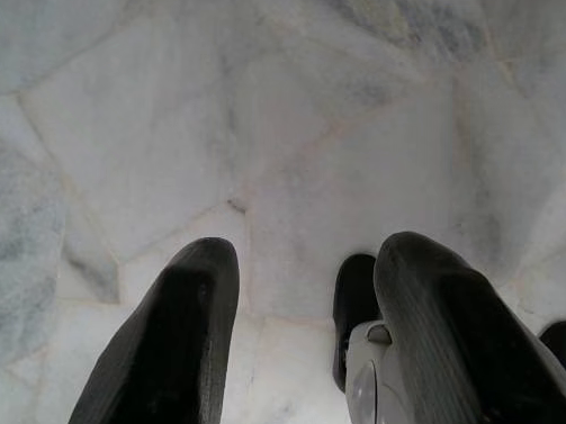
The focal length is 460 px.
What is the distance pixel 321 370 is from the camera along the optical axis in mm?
650

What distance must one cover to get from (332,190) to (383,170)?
3.05 inches

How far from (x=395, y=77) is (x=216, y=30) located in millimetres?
269

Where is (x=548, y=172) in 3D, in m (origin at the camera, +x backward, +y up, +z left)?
(-0.652, 0.056, -0.376)

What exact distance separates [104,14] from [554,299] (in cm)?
77.6

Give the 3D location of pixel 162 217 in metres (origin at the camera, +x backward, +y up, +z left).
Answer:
(-0.670, -0.008, 0.177)

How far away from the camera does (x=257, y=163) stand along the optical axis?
2.184 ft

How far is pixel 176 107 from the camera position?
676 mm

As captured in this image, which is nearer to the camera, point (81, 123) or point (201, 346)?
point (201, 346)

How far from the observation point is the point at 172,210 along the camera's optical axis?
2.198 feet

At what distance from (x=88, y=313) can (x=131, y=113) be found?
303 millimetres

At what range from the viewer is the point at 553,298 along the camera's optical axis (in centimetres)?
64.7

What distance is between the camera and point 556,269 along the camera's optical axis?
0.65 m

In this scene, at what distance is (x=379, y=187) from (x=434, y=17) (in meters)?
0.26

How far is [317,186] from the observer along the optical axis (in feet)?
2.17

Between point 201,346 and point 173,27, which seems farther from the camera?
point 173,27

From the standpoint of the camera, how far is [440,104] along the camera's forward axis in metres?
0.66

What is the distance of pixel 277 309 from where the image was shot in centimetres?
65.6

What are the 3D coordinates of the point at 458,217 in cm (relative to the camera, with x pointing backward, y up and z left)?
(-65.3, -0.8, -24.9)

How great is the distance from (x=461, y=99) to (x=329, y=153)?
0.668 ft

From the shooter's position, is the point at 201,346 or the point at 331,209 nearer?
the point at 201,346
